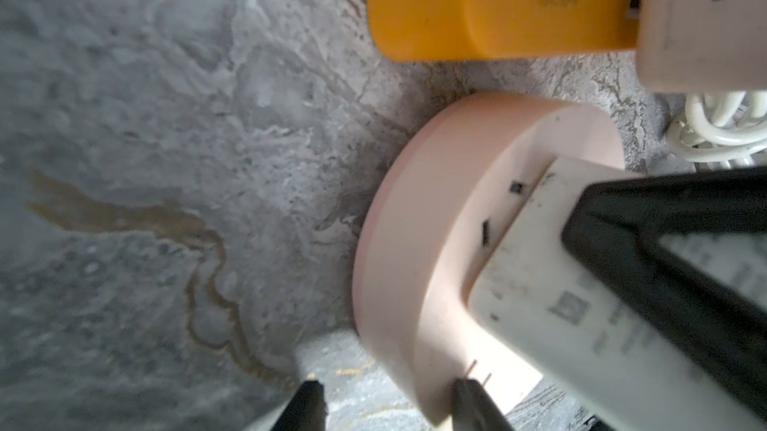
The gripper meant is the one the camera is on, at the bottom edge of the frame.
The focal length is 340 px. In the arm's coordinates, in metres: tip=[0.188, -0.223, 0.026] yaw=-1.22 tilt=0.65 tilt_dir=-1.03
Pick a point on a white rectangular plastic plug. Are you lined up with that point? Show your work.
White rectangular plastic plug: at (543, 301)
Going straight down, the gripper lands at: (354, 360)
Offset right in the picture ~ 0.024 m
Offset up in the picture ~ 0.036 m
Picture right, in the arm's axes = (cos(yaw), sin(yaw)) = (cos(-1.22), sin(-1.22)) = (0.344, -0.939)
Picture up, in the arm's axes = (-sin(yaw), cos(yaw)) = (0.939, 0.344)
Move = offset right * picture right + offset up * picture up = 0.024 * (0.344, -0.939) + 0.036 * (0.939, 0.344) = (0.042, -0.010) m
New position = tip + move = (0.188, -0.223) + (0.042, -0.010) = (0.230, -0.233) m
Distance to move = sqrt(0.042**2 + (-0.010)**2) = 0.043 m
Lined up (within 0.02 m)? 0.043 >= 0.02, so no
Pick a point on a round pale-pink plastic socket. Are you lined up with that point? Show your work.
Round pale-pink plastic socket: at (417, 249)
Going straight down, the gripper lands at: (354, 360)
Offset right in the picture ~ 0.006 m
Offset up in the picture ~ 0.045 m
Picture right, in the arm's axes = (cos(yaw), sin(yaw)) = (cos(-1.22), sin(-1.22)) = (0.344, -0.939)
Picture up, in the arm's axes = (-sin(yaw), cos(yaw)) = (0.939, 0.344)
Move = offset right * picture right + offset up * picture up = 0.006 * (0.344, -0.939) + 0.045 * (0.939, 0.344) = (0.044, 0.010) m
New position = tip + move = (0.188, -0.223) + (0.044, 0.010) = (0.232, -0.213) m
Distance to move = sqrt(0.044**2 + 0.010**2) = 0.045 m
Lined up (within 0.02 m)? 0.045 >= 0.02, so no
